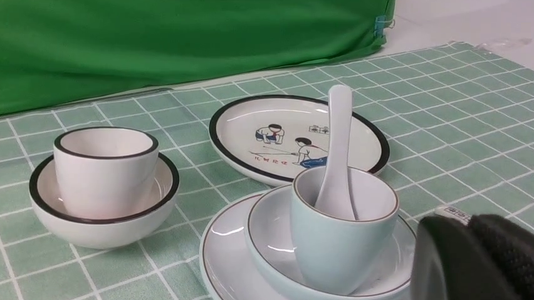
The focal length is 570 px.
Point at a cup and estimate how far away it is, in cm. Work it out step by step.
Pixel: (338, 244)
Endpoints: (290, 228), (392, 233)
Size in the image = sqrt((392 - 290)^2 + (233 - 228)^2) = 102 px
Actual size ≈ 6.8 cm
Depth = focal length * actual size / size in the image = 570 * 6.8 / 102 = 38.0 cm
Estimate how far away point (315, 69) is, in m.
0.823
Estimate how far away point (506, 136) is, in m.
0.692
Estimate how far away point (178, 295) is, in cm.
41.3
